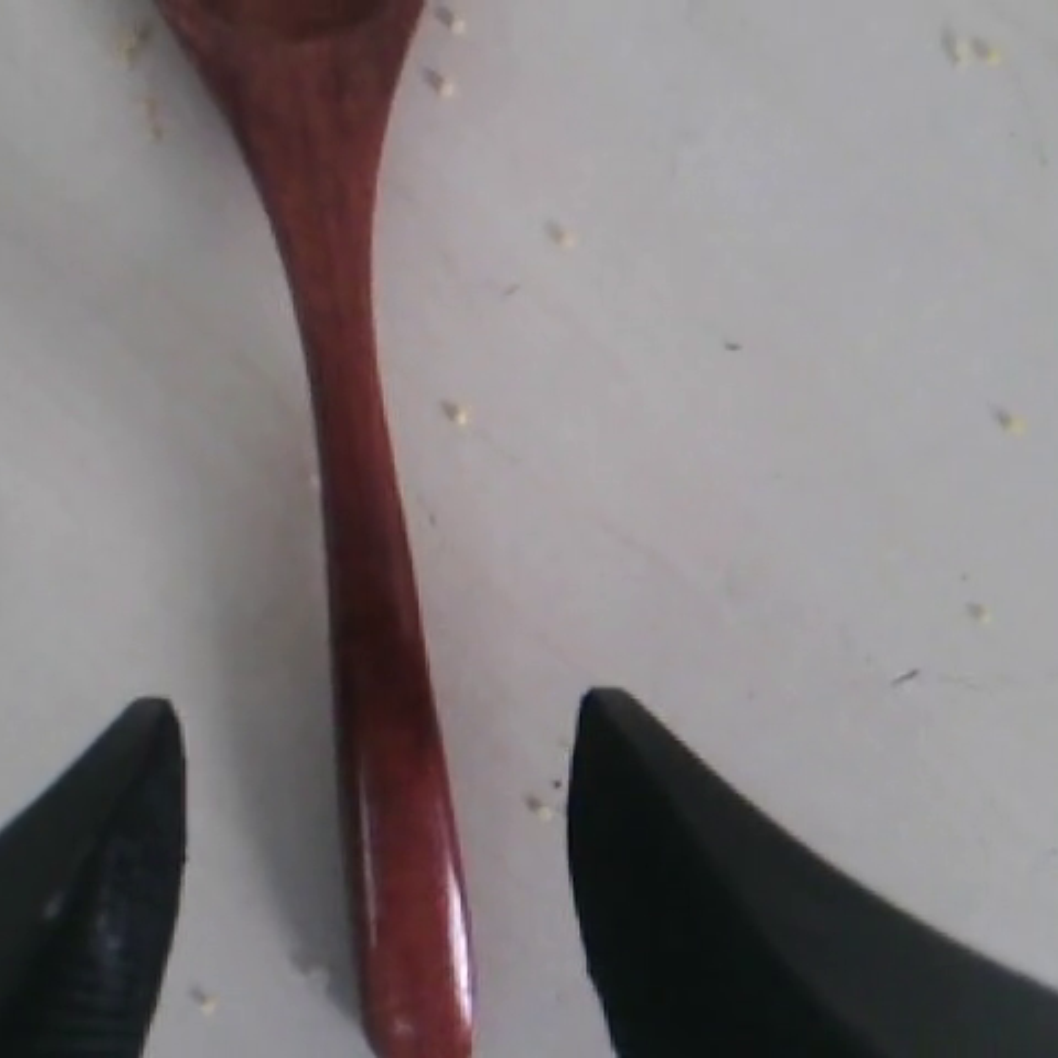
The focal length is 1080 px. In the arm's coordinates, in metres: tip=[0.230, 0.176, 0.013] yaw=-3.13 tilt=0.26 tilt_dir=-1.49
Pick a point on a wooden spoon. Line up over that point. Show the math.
Wooden spoon: pixel (351, 441)
Going straight down, the gripper lands at: (374, 720)
Gap right in the image ≈ -0.004 m
Gap up in the image ≈ 0.035 m
Image right, in the arm's axes = (cos(yaw), sin(yaw)) = (cos(-3.13), sin(-3.13)) = (-1.000, -0.012)
Image up, in the arm's axes = (-sin(yaw), cos(yaw)) = (0.012, -1.000)
Move = gap right × image right + gap up × image up = -0.004 × (-1.000, -0.012) + 0.035 × (0.012, -1.000) = (0.004, -0.035) m
Goal = tip + move = (0.230, 0.176) + (0.004, -0.035) = (0.234, 0.141) m
Distance to move = √(0.004² + (-0.035)²) = 0.035 m
Lined up before moving (within 0.02 m)? 0.035 ≥ 0.02, so no
